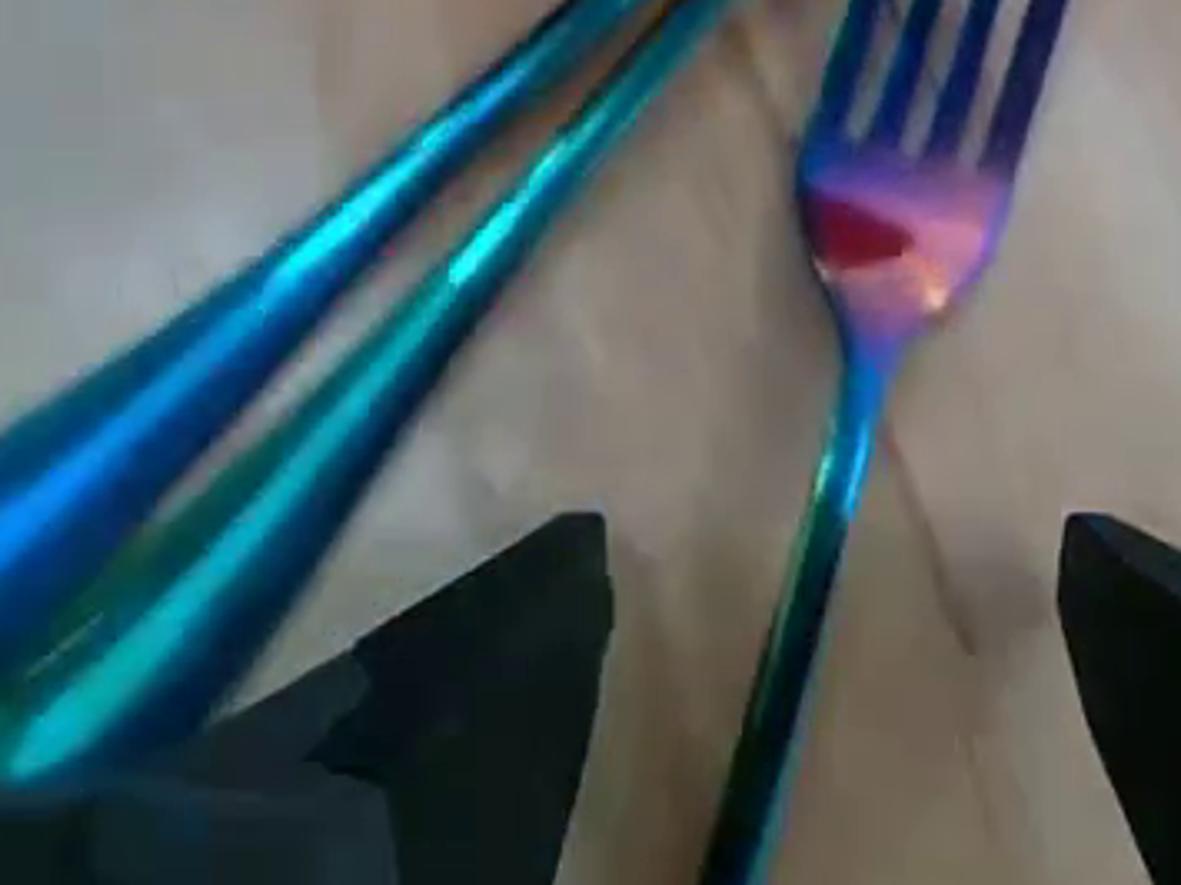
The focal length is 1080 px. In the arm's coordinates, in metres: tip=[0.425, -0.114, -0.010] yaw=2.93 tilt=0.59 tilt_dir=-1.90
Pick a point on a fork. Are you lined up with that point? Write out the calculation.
Fork: at (849, 277)
Spot straight below the gripper: (847, 561)
Gap right in the picture: about 0.000 m
Gap up in the picture: about 0.029 m
Picture right, in the arm's axes = (cos(yaw), sin(yaw)) = (cos(2.93), sin(2.93)) = (-0.978, 0.210)
Picture up, in the arm's axes = (-sin(yaw), cos(yaw)) = (-0.210, -0.978)
Move = gap right * picture right + gap up * picture up = 0.000 * (-0.978, 0.210) + 0.029 * (-0.210, -0.978) = (-0.006, -0.028) m
Target = tip + move = (0.425, -0.114) + (-0.006, -0.028) = (0.419, -0.142) m
Distance to move = sqrt((-0.006)^2 + (-0.028)^2) = 0.029 m
Lined up (within 0.02 m)? 0.029 >= 0.02, so no
